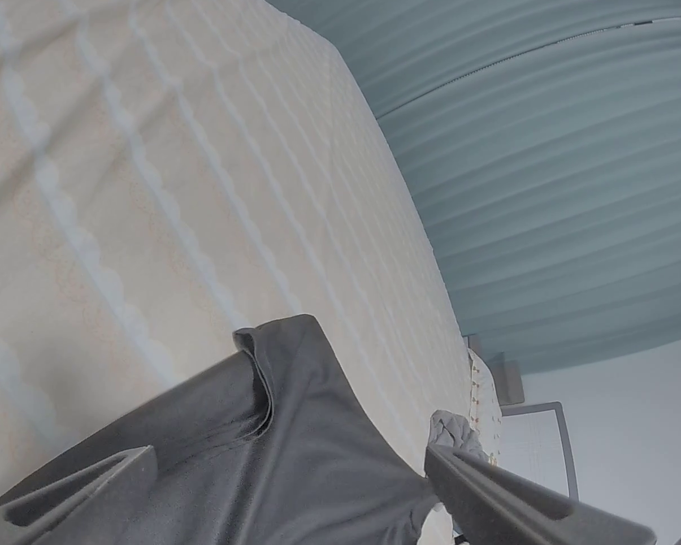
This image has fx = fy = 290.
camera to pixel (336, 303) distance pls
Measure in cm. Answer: Approximately 38 centimeters
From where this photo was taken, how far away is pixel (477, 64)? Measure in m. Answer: Approximately 1.15 meters
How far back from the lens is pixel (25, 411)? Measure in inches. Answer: Approximately 3 inches
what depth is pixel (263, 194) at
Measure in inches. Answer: Approximately 12 inches
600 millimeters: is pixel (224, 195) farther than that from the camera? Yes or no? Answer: No
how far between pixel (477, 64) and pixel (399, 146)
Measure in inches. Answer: Approximately 21 inches
